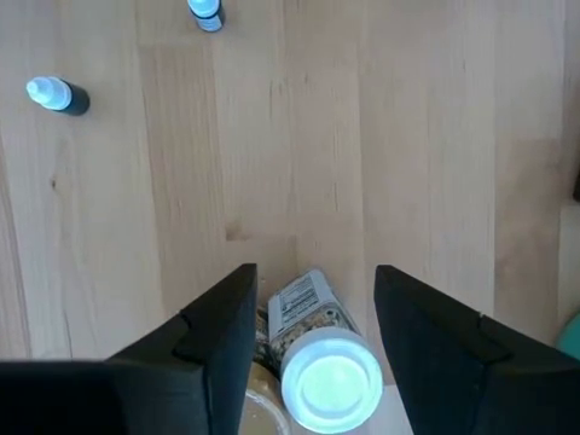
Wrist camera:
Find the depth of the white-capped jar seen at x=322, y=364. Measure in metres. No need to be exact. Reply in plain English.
About 0.17 metres from the camera.
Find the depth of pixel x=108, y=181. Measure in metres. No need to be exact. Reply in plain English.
About 0.26 metres from the camera.
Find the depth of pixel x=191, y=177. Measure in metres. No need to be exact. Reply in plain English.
About 0.26 metres from the camera.
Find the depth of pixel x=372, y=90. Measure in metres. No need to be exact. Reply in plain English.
About 0.26 metres from the camera.
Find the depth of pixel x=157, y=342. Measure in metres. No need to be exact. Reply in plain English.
About 0.06 metres from the camera.
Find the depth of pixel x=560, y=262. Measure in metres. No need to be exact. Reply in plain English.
About 0.28 metres from the camera.
